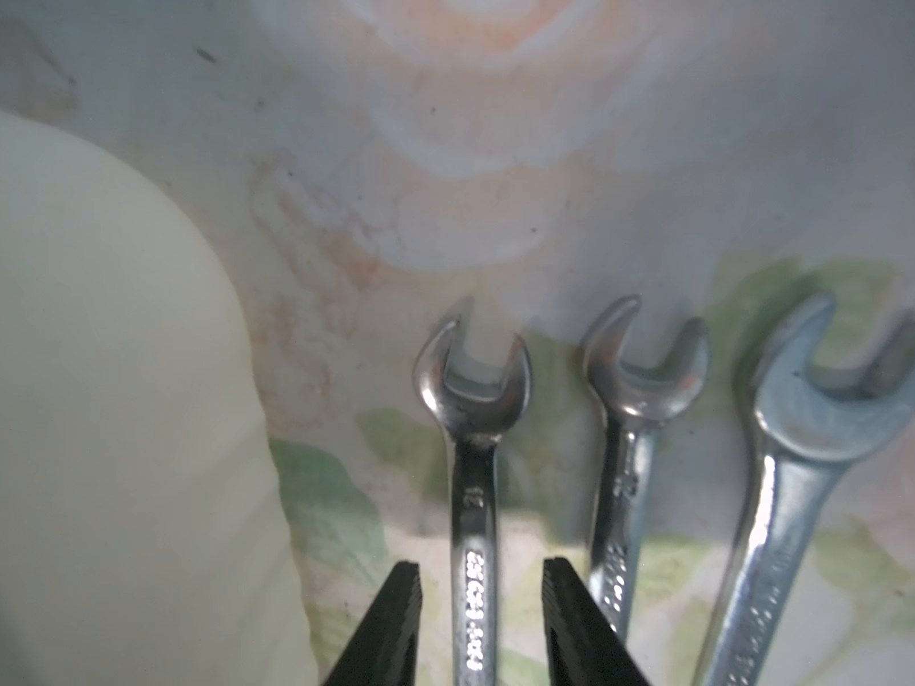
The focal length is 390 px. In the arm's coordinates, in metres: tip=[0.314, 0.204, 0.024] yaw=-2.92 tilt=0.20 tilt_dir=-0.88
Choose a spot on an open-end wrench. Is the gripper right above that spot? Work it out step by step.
Open-end wrench: at (473, 475)
Going straight down, the gripper lands at: (475, 542)
Error right in the picture: about -0.001 m
Error up in the picture: about 0.021 m
Picture right, in the arm's axes = (cos(yaw), sin(yaw)) = (cos(-2.92), sin(-2.92)) = (-0.976, -0.220)
Picture up, in the arm's axes = (-sin(yaw), cos(yaw)) = (0.220, -0.976)
Move = error right * picture right + error up * picture up = -0.001 * (-0.976, -0.220) + 0.021 * (0.220, -0.976) = (0.006, -0.020) m
Target = tip + move = (0.314, 0.204) + (0.006, -0.020) = (0.320, 0.184) m
Length of the move = sqrt(0.006^2 + (-0.020)^2) = 0.021 m
Lined up (within 0.02 m)? 0.021 >= 0.02, so no
